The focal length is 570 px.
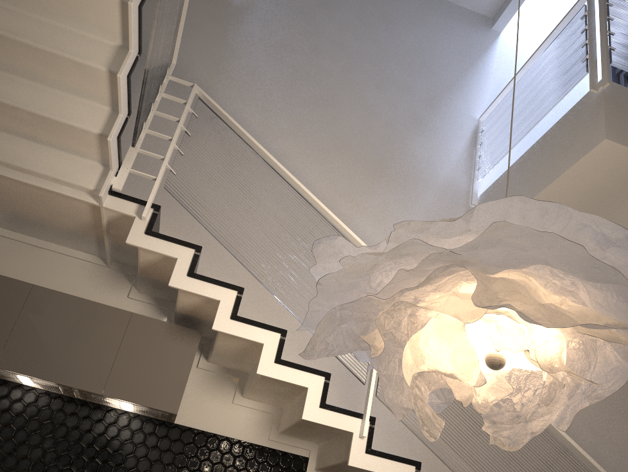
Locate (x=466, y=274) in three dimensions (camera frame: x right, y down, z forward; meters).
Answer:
(0.39, 0.10, 1.43)

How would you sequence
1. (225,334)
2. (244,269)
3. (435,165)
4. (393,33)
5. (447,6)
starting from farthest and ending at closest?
(447,6), (393,33), (435,165), (244,269), (225,334)

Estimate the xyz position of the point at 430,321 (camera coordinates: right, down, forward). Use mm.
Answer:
(316, 231, 1534)

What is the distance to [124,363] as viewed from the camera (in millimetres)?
3357

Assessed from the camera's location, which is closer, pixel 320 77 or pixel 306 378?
pixel 306 378

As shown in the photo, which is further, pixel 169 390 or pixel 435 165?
pixel 435 165

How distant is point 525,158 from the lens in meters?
4.50

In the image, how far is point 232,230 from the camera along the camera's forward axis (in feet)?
10.8

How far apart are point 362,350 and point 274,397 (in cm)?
201

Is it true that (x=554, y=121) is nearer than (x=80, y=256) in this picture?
No

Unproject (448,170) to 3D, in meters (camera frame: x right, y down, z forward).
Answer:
(1.22, -0.59, 5.21)

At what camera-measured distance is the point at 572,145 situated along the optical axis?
390 cm

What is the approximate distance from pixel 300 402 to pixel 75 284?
1.75m

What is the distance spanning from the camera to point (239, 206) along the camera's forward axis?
3363 millimetres

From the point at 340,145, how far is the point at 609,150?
7.04 feet

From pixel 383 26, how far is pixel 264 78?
1510 millimetres

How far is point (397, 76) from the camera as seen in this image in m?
5.56

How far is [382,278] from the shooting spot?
159 cm

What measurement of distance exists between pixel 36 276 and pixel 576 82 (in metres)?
3.93

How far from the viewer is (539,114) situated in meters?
4.40

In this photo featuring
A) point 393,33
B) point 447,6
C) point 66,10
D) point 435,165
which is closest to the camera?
point 66,10

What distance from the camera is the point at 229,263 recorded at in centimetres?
422

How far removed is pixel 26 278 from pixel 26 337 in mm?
633
